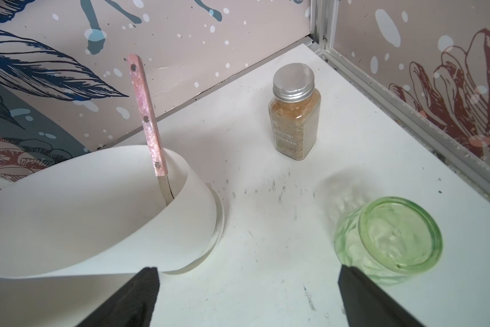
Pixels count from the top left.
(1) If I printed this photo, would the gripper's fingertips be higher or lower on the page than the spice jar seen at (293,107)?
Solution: Lower.
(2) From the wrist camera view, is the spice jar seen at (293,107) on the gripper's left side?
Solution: Nope.
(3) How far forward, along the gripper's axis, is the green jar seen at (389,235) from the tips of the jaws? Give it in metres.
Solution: Approx. 0.055 m.
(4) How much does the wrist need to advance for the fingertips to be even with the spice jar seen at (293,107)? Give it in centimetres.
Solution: Approx. 15.4 cm.
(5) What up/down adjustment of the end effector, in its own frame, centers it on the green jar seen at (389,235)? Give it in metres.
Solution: Down by 0.029 m.
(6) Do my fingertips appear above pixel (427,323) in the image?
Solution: Yep.
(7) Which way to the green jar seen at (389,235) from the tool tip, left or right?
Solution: Right.
